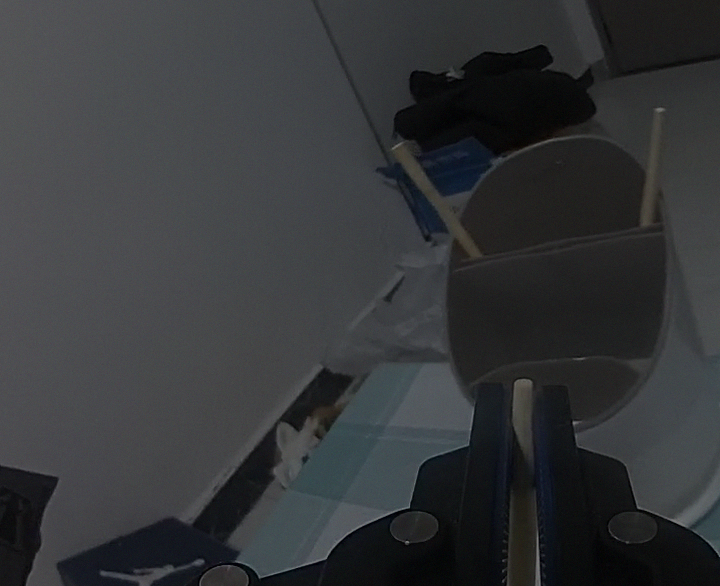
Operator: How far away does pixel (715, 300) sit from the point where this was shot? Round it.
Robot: That's 1.0 meters.
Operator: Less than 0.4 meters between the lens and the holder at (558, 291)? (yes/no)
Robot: yes
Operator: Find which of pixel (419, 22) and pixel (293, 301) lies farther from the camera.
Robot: My answer is pixel (419, 22).
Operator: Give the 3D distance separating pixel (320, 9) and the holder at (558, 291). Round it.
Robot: About 1.3 meters.
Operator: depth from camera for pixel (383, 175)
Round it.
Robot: It's roughly 1.5 meters from the lens.
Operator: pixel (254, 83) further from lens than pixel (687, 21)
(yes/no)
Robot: no
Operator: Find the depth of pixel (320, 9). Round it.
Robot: Around 1.4 meters.
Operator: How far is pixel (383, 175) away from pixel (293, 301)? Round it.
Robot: Approximately 0.4 meters.
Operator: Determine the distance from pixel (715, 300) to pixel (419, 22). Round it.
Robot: About 1.1 meters, straight-line.
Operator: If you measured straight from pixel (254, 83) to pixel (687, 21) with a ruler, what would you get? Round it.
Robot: It comes to 1.9 meters.
